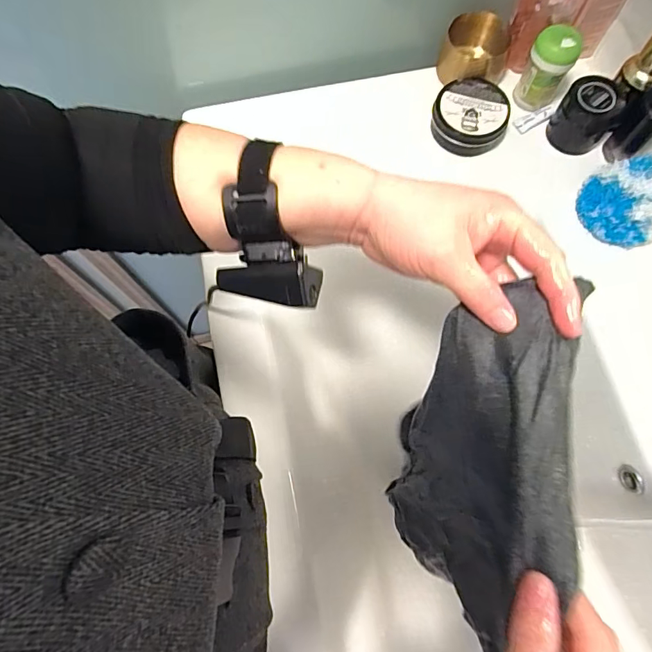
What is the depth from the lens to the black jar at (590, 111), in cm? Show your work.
Opposite edges: (609, 79), (562, 153)
True size across the view ≈ 9.7 cm
Apparent size = √((609 − 562)² + (153 − 79)²) = 88 px
Focal length ≈ 460 px
Depth = focal length × true size ÷ apparent size = 460 × 9.7 ÷ 88 = 50.7 cm
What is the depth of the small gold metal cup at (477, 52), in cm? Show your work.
Opposite edges: (485, 10), (486, 79)
True size across the view ≈ 8.0 cm
Apparent size = √((486 − 485)² + (79 − 10)²) = 69 px
Depth = focal length × true size ÷ apparent size = 460 × 8.0 ÷ 69 = 53.3 cm
